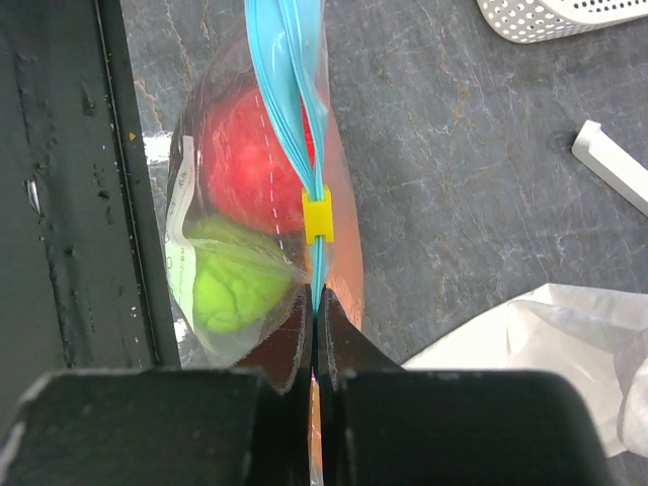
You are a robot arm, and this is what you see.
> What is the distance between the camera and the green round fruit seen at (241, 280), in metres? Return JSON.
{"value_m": 0.214}
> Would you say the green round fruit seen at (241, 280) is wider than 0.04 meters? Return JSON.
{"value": true}
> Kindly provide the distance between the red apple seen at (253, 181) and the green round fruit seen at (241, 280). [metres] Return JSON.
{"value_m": 0.054}
